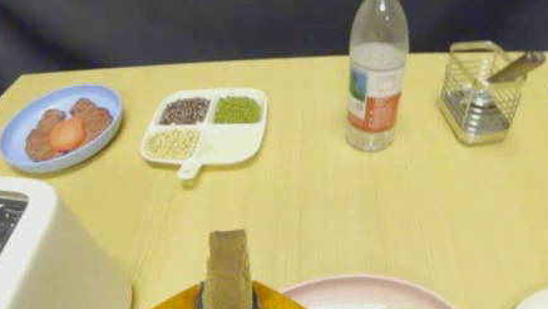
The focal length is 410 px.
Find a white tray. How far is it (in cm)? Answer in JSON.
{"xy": [230, 141], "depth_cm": 50.6}
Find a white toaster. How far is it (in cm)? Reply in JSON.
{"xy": [1, 295], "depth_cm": 16.8}
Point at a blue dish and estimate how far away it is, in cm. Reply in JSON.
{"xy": [58, 101], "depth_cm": 64.2}
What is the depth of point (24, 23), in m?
0.798
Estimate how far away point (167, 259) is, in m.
0.381
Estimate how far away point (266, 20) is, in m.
0.783
